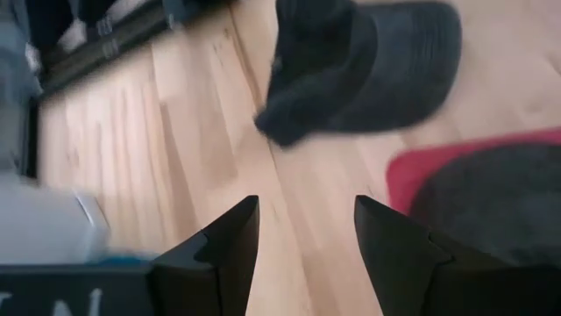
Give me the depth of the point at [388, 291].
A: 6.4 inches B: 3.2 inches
B: 3.2 inches
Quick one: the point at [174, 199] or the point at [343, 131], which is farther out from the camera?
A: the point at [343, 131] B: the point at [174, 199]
B: the point at [174, 199]
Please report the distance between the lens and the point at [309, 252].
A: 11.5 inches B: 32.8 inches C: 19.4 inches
A: 11.5 inches
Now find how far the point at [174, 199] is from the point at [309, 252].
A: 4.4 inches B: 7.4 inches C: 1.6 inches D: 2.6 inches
B: 7.4 inches
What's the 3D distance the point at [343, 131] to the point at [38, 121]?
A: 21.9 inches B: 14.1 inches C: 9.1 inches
A: 21.9 inches
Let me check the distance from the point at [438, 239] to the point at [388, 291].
0.9 inches.
